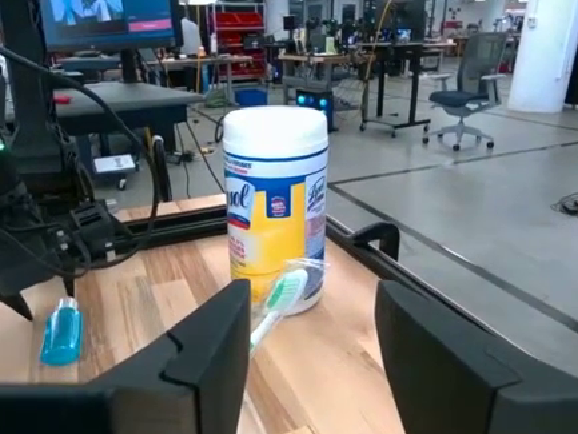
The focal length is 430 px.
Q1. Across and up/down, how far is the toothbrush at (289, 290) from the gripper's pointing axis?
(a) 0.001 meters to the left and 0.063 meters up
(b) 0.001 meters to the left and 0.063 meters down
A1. b

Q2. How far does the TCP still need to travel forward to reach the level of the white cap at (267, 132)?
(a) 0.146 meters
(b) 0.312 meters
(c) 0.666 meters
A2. b

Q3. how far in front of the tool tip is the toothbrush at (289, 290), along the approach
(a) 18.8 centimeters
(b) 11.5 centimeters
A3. b

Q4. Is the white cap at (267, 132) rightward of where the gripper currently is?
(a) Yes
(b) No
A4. b

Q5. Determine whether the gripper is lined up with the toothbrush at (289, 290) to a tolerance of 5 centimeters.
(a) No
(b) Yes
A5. a

